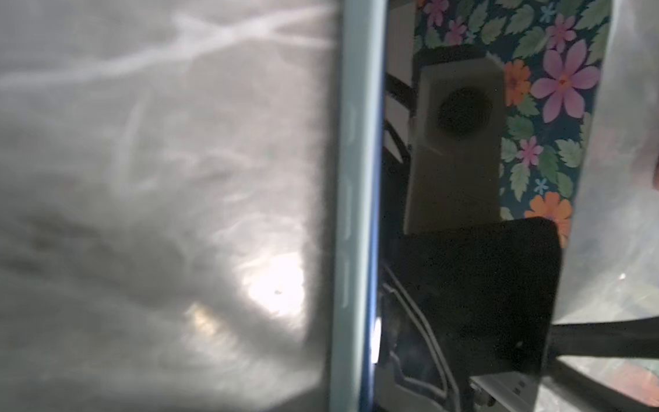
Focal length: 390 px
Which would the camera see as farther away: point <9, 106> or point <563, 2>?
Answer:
point <563, 2>
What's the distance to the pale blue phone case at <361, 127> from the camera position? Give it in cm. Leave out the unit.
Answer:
7.1
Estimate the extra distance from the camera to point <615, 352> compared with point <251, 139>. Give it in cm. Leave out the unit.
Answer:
5.0
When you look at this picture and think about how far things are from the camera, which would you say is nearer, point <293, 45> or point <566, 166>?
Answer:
point <293, 45>
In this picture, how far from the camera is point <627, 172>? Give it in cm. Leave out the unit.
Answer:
16.0
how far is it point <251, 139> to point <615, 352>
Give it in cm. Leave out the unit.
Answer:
13.0
